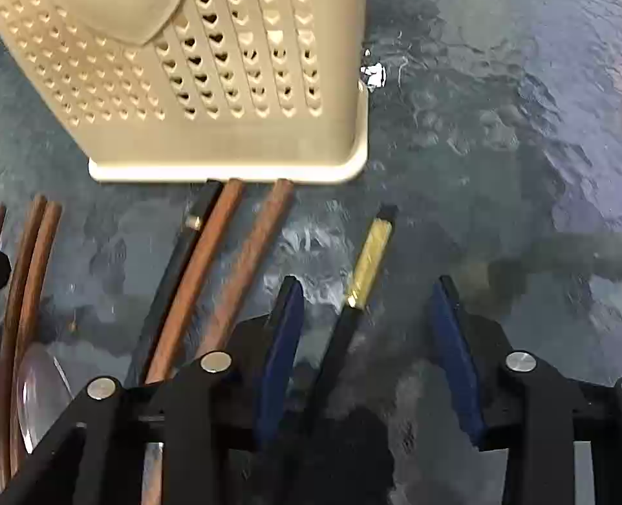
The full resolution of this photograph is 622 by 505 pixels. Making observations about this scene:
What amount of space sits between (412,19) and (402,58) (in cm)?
4.4

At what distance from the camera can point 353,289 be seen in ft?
0.448

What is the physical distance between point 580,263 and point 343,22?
0.123m

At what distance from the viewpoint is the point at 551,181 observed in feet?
0.477

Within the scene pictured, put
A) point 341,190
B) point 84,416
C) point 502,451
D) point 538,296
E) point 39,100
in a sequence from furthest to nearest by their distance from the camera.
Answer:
point 39,100
point 341,190
point 538,296
point 502,451
point 84,416

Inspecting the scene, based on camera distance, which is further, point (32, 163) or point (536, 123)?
point (32, 163)

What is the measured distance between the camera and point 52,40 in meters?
0.098

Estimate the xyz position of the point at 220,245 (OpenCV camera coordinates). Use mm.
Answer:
(-35, -2, 149)

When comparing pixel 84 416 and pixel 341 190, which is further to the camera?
pixel 341 190

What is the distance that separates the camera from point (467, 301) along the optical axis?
0.425 ft

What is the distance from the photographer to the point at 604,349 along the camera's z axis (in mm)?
113

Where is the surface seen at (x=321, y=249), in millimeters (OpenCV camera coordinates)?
(4, -1, 145)

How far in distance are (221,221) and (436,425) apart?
104mm

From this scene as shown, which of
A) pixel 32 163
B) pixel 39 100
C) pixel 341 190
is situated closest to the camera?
pixel 341 190

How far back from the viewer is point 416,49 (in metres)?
0.193

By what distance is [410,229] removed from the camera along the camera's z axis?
0.144 metres

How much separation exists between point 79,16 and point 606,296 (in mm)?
206

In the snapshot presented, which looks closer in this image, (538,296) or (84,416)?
(84,416)

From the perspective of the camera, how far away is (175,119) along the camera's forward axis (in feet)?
0.438

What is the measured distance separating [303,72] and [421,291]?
3.22 inches

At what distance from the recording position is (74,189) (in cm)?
17.3

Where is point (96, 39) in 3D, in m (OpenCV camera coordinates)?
(-0.071, -0.063, 0.100)

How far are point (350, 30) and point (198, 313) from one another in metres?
0.106
